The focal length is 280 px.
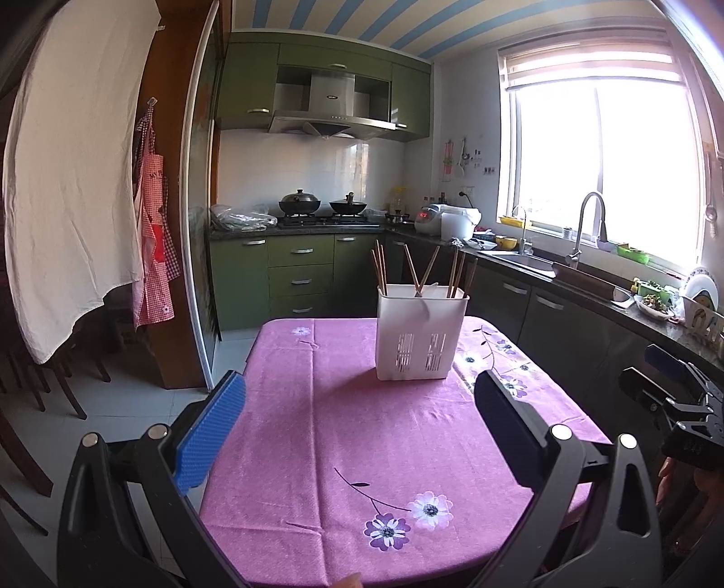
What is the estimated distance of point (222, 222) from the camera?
5.476 feet

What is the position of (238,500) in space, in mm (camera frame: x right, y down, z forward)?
(-135, 229, 228)

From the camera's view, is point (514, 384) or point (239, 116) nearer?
point (514, 384)

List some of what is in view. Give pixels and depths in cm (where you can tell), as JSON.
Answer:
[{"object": "pink floral tablecloth", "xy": [362, 452], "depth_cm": 32.0}, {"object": "white sheet", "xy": [77, 181]}, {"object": "white slotted utensil holder", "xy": [419, 335], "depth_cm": 44.0}]

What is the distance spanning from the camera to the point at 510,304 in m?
1.076

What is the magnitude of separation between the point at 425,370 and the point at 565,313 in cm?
73.5

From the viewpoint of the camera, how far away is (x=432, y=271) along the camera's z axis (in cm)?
159.1

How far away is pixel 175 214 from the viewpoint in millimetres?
1024

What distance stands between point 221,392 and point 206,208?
199.9 cm

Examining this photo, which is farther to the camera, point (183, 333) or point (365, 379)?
point (183, 333)

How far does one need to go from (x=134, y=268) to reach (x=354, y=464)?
3.936 feet

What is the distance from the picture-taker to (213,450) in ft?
0.256

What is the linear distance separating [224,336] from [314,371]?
1688 mm

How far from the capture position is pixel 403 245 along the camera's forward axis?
1.849 meters

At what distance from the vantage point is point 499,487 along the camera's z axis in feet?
0.828

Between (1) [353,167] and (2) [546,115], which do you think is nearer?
(2) [546,115]

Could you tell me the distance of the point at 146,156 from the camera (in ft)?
2.802

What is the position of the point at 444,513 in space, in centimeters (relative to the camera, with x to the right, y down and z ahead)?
(9.5, 24.1, 22.9)
